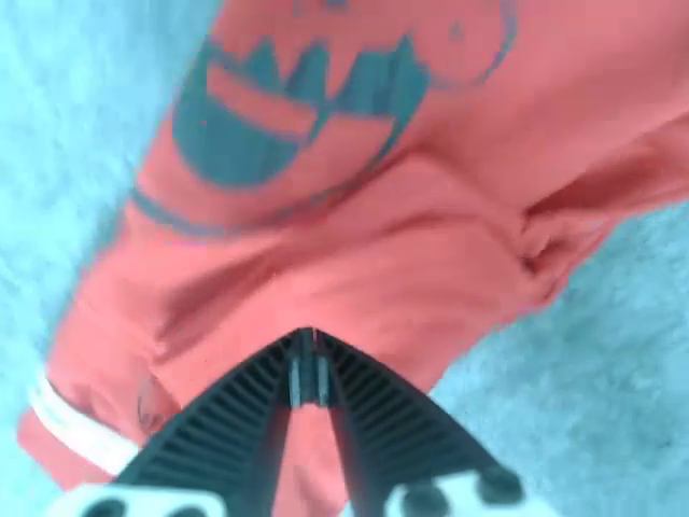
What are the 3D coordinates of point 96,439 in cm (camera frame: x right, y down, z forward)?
(-7.4, 5.5, 14.8)

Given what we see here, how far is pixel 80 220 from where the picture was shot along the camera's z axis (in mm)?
157

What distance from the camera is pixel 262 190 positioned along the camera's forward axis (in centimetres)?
14.0

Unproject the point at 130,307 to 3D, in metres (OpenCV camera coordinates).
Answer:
(-0.062, 0.014, 0.144)

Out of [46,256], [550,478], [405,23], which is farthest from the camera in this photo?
[550,478]

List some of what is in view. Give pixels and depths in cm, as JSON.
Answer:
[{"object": "red shirt", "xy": [432, 215], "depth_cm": 13.8}]

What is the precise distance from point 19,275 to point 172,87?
8.4 centimetres

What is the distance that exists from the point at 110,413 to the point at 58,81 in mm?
100

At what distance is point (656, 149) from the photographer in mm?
140

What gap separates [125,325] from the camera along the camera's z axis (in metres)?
0.145

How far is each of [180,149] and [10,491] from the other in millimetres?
168

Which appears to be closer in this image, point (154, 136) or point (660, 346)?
point (154, 136)

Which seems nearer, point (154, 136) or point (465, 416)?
point (154, 136)

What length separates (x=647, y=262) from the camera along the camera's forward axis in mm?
159

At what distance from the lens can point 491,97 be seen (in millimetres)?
139

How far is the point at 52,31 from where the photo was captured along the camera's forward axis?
138mm

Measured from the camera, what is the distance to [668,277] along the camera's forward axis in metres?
0.160

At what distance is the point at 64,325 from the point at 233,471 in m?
0.094
